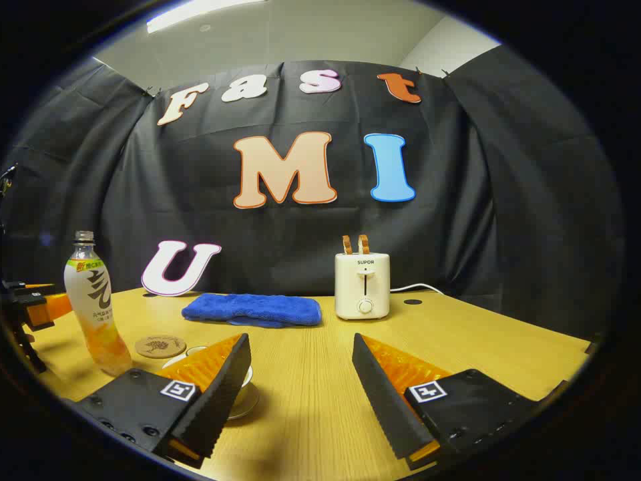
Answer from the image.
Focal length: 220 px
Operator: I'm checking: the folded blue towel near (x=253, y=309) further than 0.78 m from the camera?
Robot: no
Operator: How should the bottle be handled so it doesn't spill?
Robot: Keep it upright and grip gently
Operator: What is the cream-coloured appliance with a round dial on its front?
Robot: A toaster
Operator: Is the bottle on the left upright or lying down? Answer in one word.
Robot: Upright
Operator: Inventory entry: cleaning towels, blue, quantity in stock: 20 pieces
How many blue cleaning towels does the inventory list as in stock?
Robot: 20 pieces
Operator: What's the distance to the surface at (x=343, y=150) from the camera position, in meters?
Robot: approximately 0.742 m
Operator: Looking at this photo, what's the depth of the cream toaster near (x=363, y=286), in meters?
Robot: approximately 0.445 m
